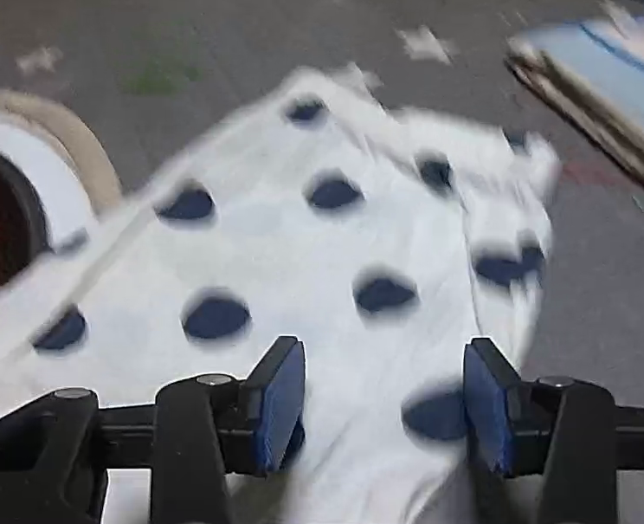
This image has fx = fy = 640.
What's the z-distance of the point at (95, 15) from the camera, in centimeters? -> 34.1
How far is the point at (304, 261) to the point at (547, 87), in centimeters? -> 14.5
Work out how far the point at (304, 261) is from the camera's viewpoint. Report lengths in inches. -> 8.1
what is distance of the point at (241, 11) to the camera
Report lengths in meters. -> 0.335
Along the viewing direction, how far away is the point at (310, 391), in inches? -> 6.9
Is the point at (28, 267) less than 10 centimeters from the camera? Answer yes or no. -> no
